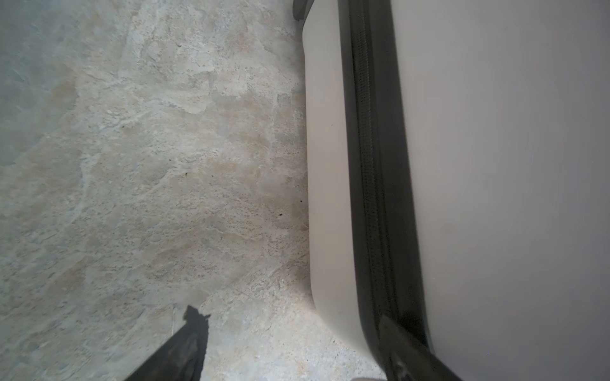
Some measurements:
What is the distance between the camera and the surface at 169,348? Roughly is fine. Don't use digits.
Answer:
sixty-nine millimetres
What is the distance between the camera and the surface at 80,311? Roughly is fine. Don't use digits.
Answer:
one hundred thirty-two millimetres
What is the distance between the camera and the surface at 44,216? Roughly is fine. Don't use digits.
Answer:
one hundred thirty-six millimetres
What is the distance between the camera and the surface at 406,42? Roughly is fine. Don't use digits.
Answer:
ninety-one millimetres
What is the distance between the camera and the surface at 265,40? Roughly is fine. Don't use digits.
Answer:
two hundred fifty-five millimetres
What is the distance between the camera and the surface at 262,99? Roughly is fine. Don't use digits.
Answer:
two hundred thirty-two millimetres
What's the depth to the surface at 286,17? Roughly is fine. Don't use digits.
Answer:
two hundred eighty millimetres
